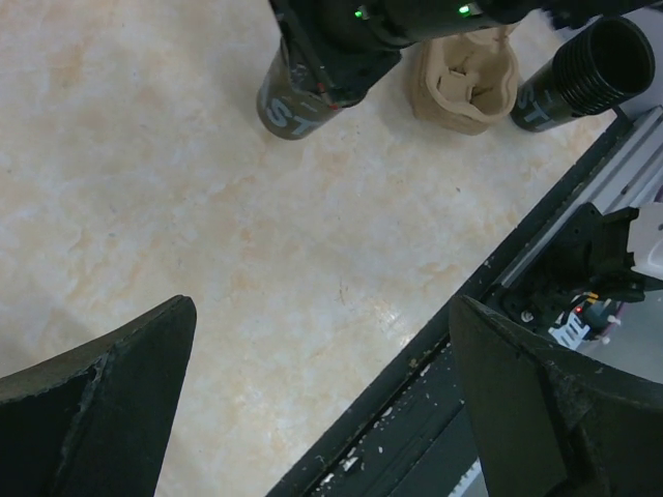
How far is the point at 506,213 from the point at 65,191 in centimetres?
49.7

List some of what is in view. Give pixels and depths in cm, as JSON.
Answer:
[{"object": "table", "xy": [81, 155], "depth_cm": 43.1}]

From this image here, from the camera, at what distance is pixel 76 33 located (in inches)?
17.47

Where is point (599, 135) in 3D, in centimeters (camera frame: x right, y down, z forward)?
(37.5, -15.9, 63.1)

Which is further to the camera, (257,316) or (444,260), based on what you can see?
(444,260)

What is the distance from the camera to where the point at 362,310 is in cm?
49.5

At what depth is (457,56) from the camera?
51.2cm

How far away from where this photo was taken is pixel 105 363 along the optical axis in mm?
87

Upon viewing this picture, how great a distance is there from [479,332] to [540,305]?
475 millimetres

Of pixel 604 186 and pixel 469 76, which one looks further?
pixel 604 186

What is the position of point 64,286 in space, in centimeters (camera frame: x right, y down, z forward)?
(-25.1, 3.6, 41.2)

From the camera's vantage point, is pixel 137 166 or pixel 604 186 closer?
pixel 137 166

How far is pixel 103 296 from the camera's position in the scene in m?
0.421

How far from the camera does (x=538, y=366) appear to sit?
0.088 m

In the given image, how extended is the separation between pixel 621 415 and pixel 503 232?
0.530 metres

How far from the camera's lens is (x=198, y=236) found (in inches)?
17.87

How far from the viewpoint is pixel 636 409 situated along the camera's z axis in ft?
0.200

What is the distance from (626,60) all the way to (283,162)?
39.3 cm
